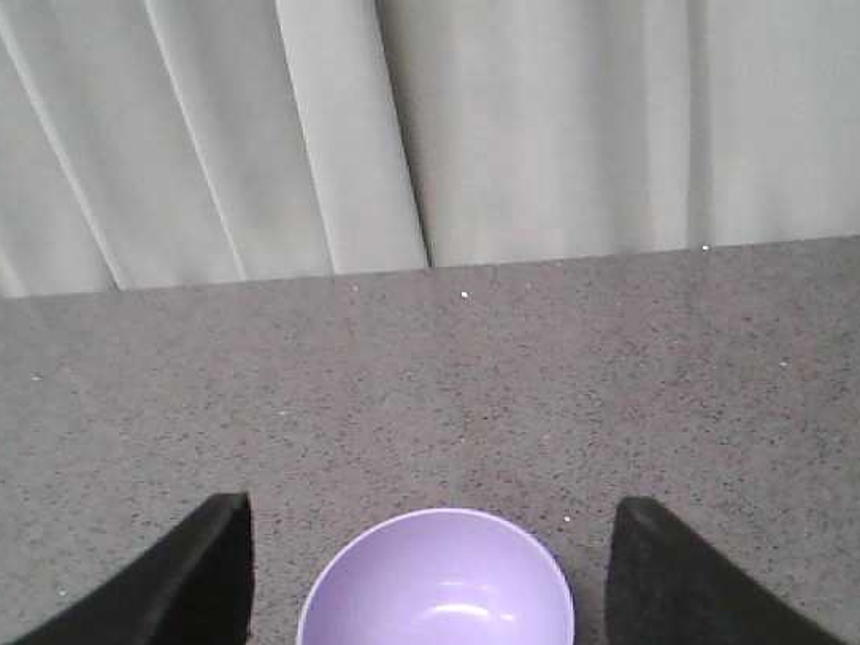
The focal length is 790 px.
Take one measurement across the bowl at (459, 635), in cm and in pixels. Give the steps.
Physical span ≈ 13.1 cm
Edge pixels: (297, 635), (573, 635)
Span in pixels = 573 − 297 = 276 px
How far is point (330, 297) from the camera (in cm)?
73.8
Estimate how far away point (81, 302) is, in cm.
81.1
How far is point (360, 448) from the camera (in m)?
0.567
